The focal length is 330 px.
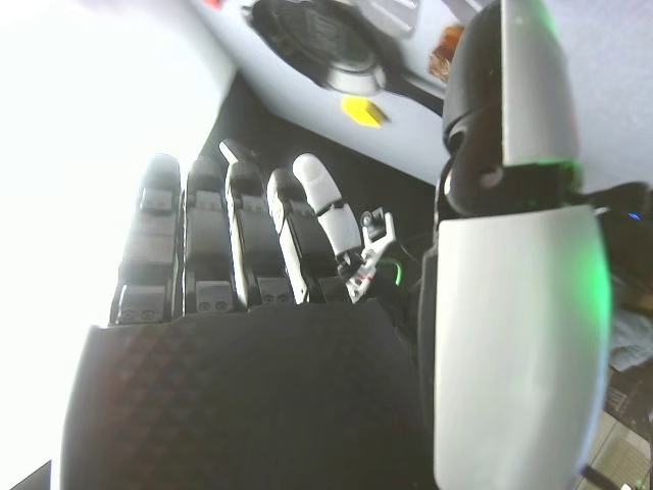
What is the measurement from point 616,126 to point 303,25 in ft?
1.08

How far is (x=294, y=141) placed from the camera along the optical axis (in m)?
0.88

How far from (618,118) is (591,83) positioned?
0.05 meters

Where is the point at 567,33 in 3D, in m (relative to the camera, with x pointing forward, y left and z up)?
(0.209, -0.164, 0.157)

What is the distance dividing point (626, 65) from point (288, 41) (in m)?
0.35

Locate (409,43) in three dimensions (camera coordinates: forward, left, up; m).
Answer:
(0.303, -0.078, 0.210)

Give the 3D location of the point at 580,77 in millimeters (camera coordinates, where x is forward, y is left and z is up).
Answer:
(240, -197, 145)

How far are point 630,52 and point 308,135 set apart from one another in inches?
29.22

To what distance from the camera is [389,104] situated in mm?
465

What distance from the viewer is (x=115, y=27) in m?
0.43

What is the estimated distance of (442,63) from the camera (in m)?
0.26

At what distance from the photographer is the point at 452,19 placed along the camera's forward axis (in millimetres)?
249

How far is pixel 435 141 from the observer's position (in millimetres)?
512

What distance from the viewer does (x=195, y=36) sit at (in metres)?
0.54

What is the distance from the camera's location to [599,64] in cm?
21.9

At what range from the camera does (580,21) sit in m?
0.20
